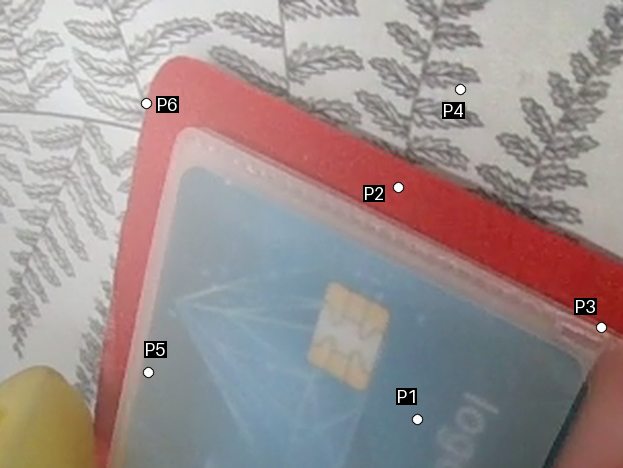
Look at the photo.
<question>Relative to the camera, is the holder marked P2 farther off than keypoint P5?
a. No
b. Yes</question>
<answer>a.</answer>
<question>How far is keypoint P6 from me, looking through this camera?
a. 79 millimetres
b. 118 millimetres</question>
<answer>b.</answer>
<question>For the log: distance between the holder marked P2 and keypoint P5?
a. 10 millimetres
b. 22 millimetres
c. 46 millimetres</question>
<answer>c.</answer>
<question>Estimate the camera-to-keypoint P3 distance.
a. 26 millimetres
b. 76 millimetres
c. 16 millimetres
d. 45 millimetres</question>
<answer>b.</answer>
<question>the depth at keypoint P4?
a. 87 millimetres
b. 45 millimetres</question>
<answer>a.</answer>
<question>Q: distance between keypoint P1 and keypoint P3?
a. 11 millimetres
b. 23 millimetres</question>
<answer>b.</answer>
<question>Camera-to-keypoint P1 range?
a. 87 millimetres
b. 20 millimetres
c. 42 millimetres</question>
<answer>a.</answer>
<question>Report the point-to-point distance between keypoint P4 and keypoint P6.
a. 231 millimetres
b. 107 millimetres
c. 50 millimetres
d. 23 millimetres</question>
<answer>c.</answer>
